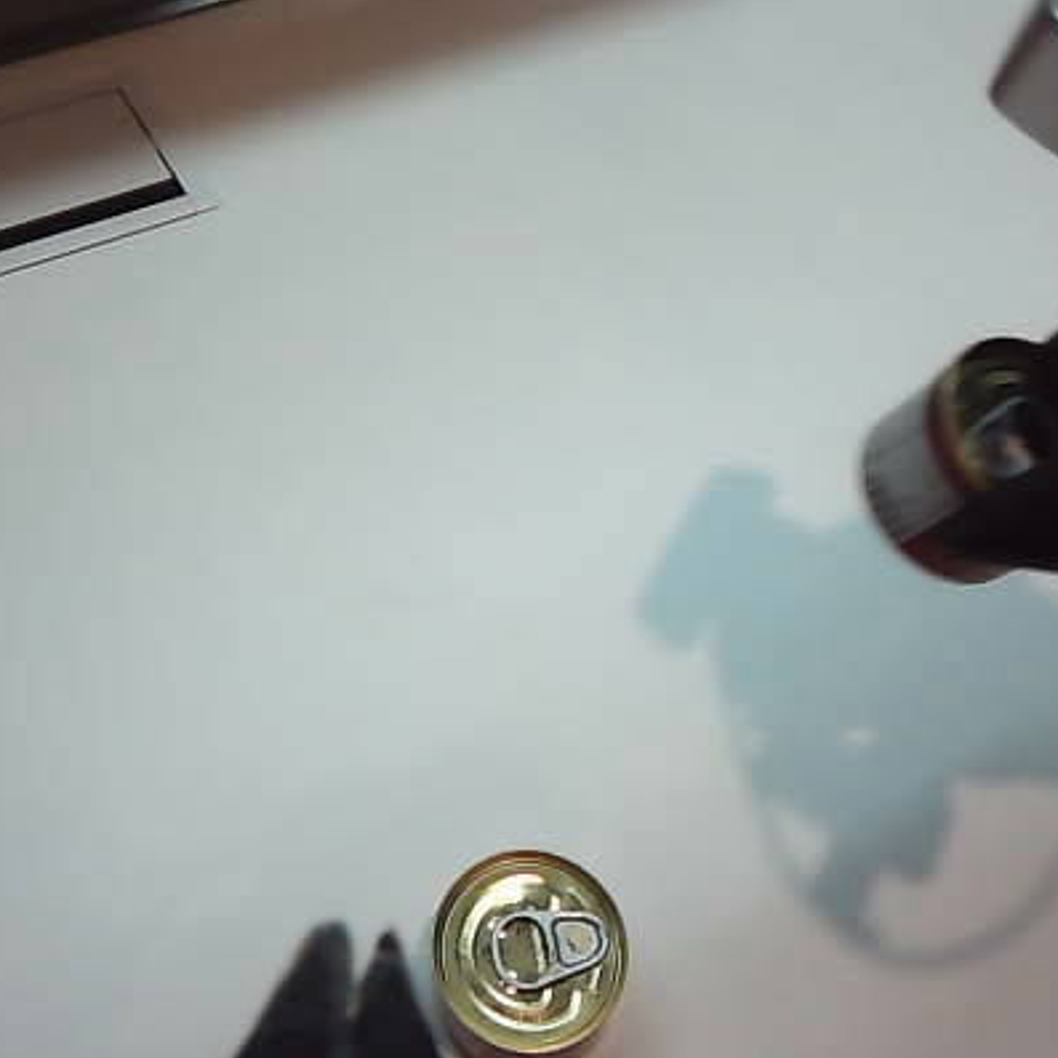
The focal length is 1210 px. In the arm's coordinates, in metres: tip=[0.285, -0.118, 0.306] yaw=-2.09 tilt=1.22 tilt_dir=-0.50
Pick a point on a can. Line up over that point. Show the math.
Can: pixel (531, 960)
Spot straight below the gripper: below the picture
Offset right in the picture ~ 0.018 m
Offset up in the picture ~ 0.078 m
Picture right, in the arm's axes = (cos(yaw), sin(yaw)) = (cos(-2.09), sin(-2.09)) = (-0.496, -0.868)
Picture up, in the arm's axes = (-sin(yaw), cos(yaw)) = (0.868, -0.496)
Move = offset right * picture right + offset up * picture up = 0.018 * (-0.496, -0.868) + 0.078 * (0.868, -0.496) = (0.059, -0.054) m
New position = tip + move = (0.285, -0.118) + (0.059, -0.054) = (0.344, -0.172) m
Distance to move = sqrt(0.059**2 + (-0.054)**2) = 0.080 m
Lined up before moving (within 0.02 m)? 0.080 >= 0.02, so no
